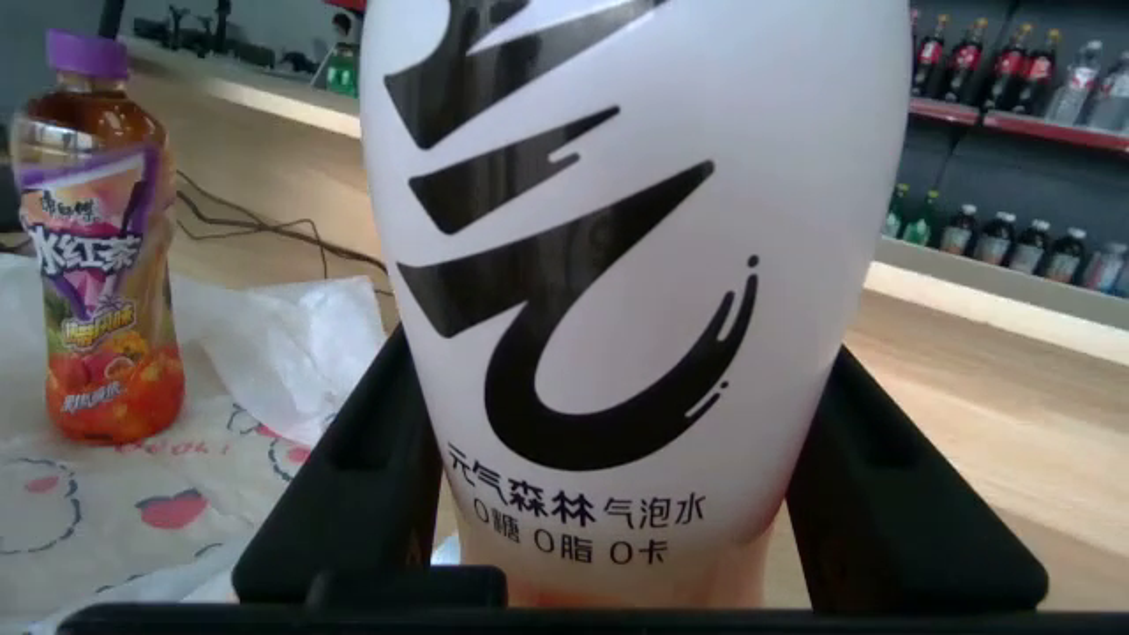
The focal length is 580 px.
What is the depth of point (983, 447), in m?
0.465
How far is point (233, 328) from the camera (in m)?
0.413
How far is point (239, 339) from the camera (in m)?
0.409
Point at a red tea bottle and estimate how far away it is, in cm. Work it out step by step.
Location: (103, 265)
Opposite edges: (74, 36), (131, 441)
Apparent size = sqrt((131 - 74)^2 + (441 - 36)^2) = 409 px
True size ≈ 21.6 cm
Distance = focal length * true size / apparent size = 580 * 21.6 / 409 = 30.6 cm
